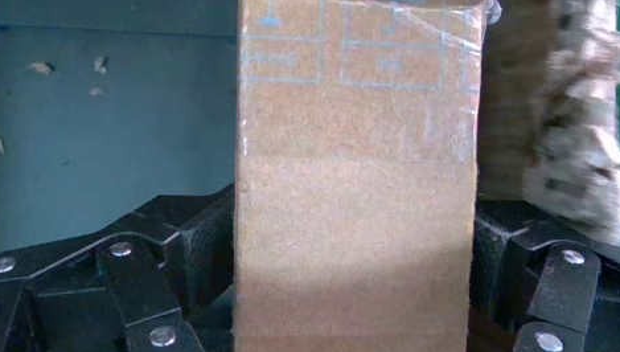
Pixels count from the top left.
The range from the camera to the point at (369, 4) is 11.5 centimetres.
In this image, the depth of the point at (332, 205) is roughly 12.1 centimetres.
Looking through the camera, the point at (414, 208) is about 12.3 centimetres away.
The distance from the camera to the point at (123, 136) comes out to 34.3 centimetres.
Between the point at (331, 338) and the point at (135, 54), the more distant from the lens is the point at (135, 54).
